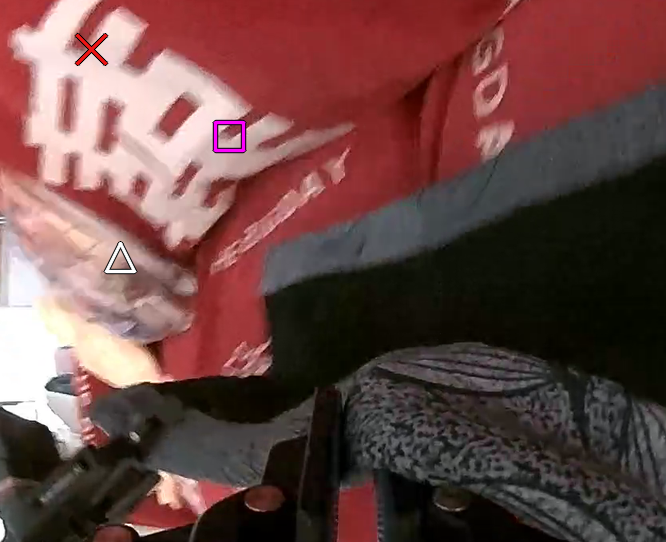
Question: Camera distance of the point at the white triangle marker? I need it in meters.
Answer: 0.642 m

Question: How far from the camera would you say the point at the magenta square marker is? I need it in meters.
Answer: 0.403 m

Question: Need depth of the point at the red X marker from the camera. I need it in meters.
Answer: 0.339 m

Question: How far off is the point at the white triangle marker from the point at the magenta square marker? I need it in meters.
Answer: 0.331 m

